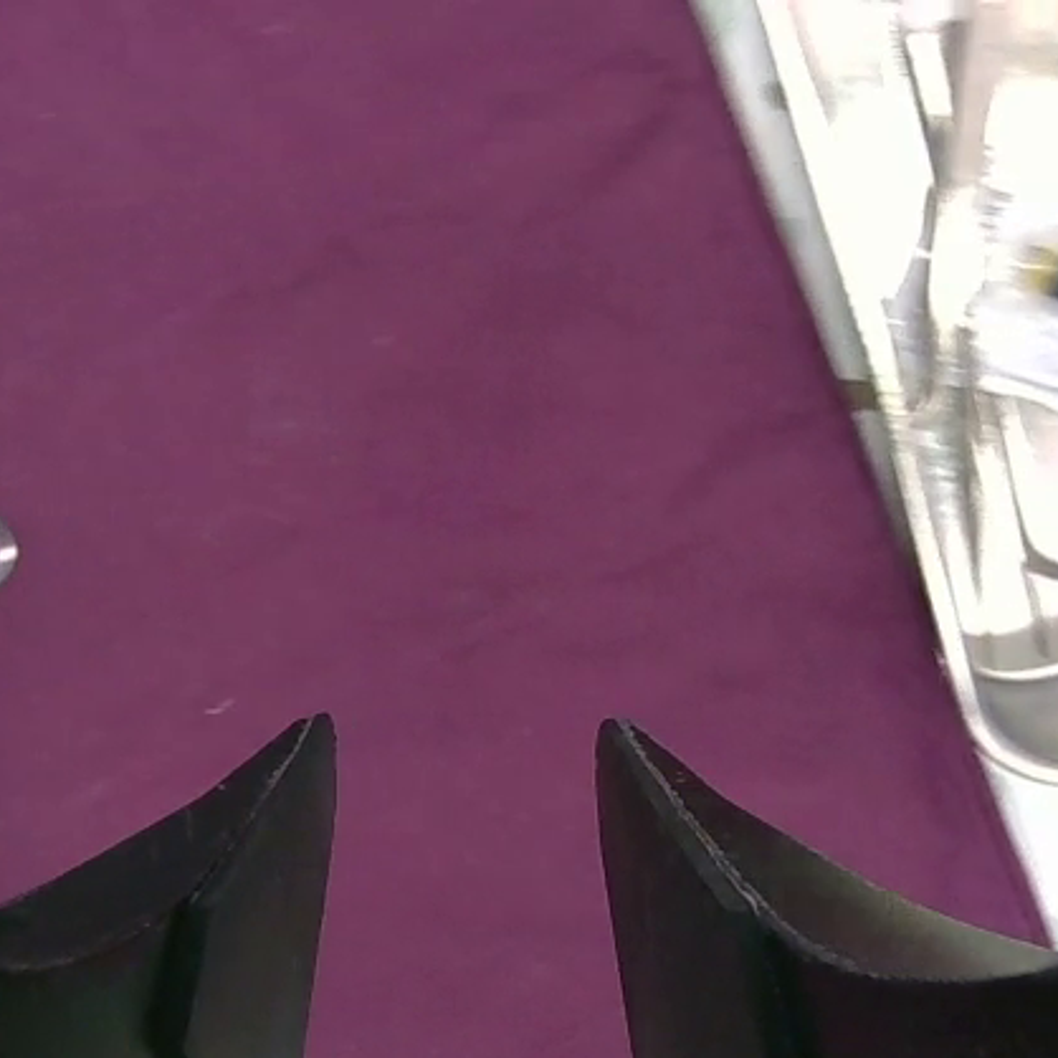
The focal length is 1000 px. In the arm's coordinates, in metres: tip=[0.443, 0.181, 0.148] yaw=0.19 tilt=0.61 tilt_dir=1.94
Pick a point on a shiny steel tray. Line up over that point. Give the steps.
Shiny steel tray: pixel (849, 99)
Going straight down, the gripper lands at: (526, 557)
Gap right in the picture ≈ 0.074 m
Gap up in the picture ≈ 0.112 m
Picture right, in the arm's axes = (cos(yaw), sin(yaw)) = (cos(0.19), sin(0.19)) = (0.982, 0.189)
Picture up, in the arm's axes = (-sin(yaw), cos(yaw)) = (-0.189, 0.982)
Move = gap right × picture right + gap up × picture up = 0.074 × (0.982, 0.189) + 0.112 × (-0.189, 0.982) = (0.051, 0.124) m
Goal = tip + move = (0.443, 0.181) + (0.051, 0.124) = (0.494, 0.305) m
Distance to move = √(0.051² + 0.124²) = 0.134 m
Lined up before the move (within 0.02 m)? 0.134 ≥ 0.02, so no
